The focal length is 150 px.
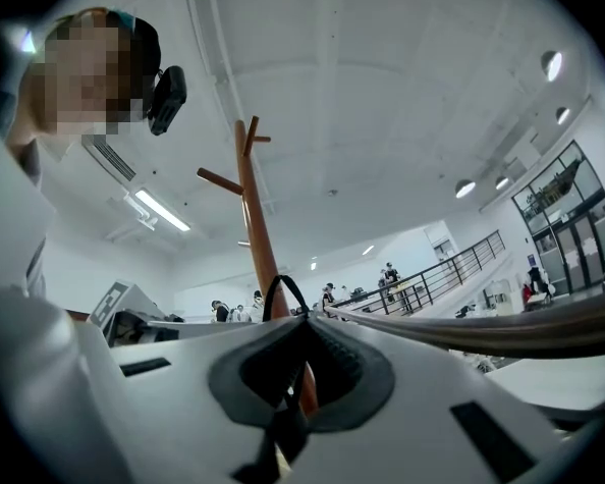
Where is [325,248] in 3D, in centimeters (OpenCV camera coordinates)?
(52.3, 14.1, 348.6)

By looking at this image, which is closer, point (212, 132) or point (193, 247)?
point (212, 132)

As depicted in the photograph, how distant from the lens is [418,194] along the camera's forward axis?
329.7cm

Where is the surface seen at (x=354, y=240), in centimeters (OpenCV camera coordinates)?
(121.2, -2.2, 344.2)

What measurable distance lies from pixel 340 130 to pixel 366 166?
105.2 centimetres

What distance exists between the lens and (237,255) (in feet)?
11.340

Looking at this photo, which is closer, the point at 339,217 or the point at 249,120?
the point at 249,120

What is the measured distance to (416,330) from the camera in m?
0.406

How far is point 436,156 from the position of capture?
8.609ft

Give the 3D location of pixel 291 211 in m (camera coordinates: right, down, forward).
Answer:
(-0.251, -0.711, 3.537)

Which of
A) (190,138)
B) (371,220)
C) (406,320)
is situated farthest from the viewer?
(371,220)

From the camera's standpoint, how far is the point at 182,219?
7.380 feet

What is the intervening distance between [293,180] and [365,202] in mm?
1751

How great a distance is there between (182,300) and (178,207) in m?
2.498

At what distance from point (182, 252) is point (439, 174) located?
23.363ft

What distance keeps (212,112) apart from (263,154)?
0.966 metres

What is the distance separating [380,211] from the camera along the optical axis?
337.8 cm

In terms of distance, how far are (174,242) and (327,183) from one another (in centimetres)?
384.9

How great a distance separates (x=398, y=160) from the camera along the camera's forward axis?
9.060 ft

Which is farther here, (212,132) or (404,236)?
(404,236)

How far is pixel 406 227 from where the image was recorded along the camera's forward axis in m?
3.334

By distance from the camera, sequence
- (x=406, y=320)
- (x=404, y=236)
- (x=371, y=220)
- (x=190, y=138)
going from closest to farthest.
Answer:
(x=406, y=320)
(x=190, y=138)
(x=371, y=220)
(x=404, y=236)

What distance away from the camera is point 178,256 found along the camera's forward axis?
3.457m
